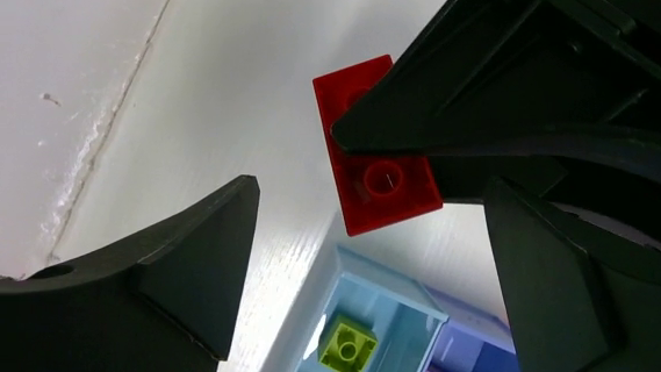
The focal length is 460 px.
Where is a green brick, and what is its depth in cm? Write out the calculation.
Pixel: (347, 348)
Edges: (335, 370), (359, 324)
Apparent size = sqrt((359 - 335)**2 + (370 - 324)**2) = 52 px
Physical size ~ 3.5 cm
Distance from the camera = focal length * physical size / apparent size = 460 * 3.5 / 52 = 31.0 cm
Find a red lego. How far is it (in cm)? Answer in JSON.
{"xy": [383, 191], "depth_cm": 15.0}
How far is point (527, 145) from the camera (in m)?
0.133
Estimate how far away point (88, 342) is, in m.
0.061
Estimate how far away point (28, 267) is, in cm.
31.0
